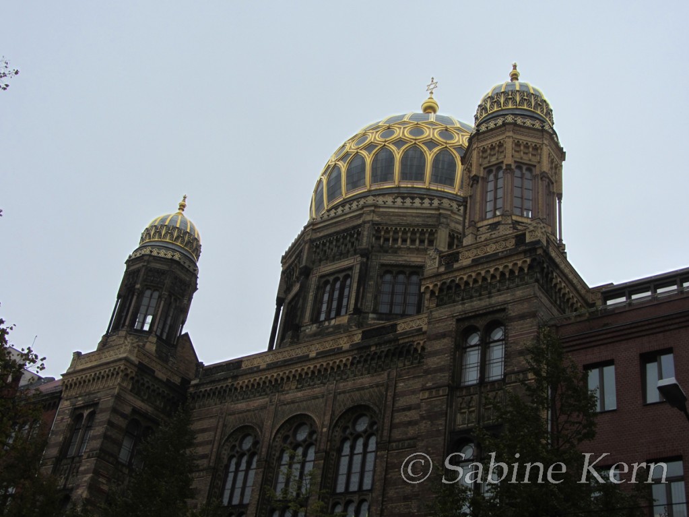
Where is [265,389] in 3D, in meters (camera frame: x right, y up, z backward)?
(-3.00, -4.98, -34.28)

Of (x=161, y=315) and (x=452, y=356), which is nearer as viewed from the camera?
(x=452, y=356)

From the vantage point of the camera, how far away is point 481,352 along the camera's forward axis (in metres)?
26.5

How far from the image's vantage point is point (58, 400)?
37692 mm

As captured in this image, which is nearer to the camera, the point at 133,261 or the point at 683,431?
the point at 683,431

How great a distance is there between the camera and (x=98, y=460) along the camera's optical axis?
109ft

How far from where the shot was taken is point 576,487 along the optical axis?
1767cm

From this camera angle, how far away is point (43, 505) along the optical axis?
27.0 m

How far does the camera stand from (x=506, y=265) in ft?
89.6

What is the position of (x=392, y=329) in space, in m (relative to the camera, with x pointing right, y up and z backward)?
(1.73, -2.55, -32.09)

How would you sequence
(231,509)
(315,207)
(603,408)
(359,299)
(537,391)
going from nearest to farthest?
(537,391) < (603,408) < (231,509) < (359,299) < (315,207)

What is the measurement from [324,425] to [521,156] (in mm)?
11909

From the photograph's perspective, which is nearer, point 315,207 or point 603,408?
point 603,408

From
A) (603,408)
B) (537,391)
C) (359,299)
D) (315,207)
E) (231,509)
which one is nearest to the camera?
(537,391)

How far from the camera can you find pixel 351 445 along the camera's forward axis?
30.8m

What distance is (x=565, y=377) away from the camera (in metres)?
19.7

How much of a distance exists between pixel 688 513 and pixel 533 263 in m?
8.87

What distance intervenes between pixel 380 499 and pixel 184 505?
5.89 metres

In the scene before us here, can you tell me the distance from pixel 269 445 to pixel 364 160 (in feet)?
59.4

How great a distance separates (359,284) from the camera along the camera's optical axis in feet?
131

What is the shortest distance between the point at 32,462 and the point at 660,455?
18537mm

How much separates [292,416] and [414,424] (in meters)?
5.86

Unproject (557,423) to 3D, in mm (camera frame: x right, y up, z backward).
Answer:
(4660, -3613, -19686)
